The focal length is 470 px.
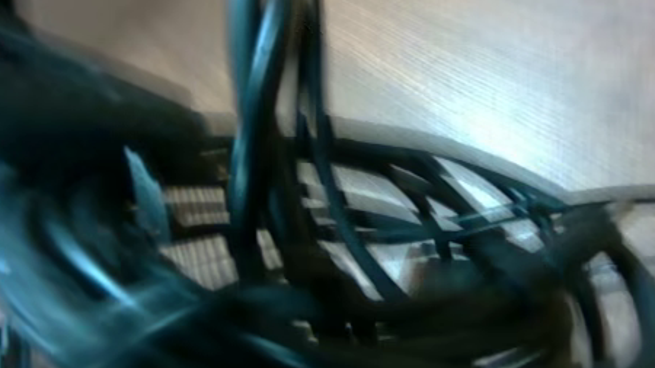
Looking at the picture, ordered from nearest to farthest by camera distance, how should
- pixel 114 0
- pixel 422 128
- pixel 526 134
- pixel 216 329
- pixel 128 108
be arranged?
pixel 216 329
pixel 128 108
pixel 526 134
pixel 422 128
pixel 114 0

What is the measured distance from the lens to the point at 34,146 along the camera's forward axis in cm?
7.7

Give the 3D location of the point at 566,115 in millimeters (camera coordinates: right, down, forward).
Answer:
(123, -35, 234)

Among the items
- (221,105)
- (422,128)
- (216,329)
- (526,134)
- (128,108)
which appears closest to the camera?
(216,329)

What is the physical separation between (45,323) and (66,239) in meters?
0.014

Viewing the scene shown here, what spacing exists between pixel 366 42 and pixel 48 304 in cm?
33.2

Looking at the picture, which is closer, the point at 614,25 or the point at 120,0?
the point at 614,25

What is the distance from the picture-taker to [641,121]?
210 millimetres

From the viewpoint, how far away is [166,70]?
21.65 inches

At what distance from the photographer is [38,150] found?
7.8 cm

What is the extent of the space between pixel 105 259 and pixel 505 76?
25.3 centimetres

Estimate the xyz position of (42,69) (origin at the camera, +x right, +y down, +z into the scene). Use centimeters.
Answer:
(-4.6, -1.9, 8.3)

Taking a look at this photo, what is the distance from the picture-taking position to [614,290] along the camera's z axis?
0.179 m

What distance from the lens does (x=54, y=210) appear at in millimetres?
76

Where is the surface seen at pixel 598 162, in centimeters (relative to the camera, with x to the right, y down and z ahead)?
(12.8, -1.1, 21.2)

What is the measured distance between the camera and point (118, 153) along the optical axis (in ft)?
0.278

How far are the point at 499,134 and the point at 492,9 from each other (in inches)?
4.10

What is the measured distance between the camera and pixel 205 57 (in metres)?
0.510

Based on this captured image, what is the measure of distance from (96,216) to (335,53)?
1.066 ft

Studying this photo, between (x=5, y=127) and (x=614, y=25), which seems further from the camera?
(x=614, y=25)

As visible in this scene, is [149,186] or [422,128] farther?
[422,128]

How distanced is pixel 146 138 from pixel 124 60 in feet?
2.030

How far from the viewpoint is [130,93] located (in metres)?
0.086
